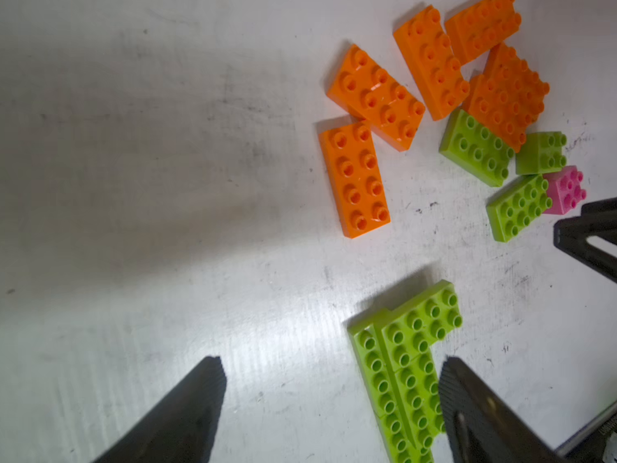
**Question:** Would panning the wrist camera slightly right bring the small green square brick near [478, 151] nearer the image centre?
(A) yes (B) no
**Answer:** (A)

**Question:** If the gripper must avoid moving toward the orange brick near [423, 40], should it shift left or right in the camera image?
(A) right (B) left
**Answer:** (B)

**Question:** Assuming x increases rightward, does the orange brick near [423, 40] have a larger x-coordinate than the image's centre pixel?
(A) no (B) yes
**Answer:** (B)

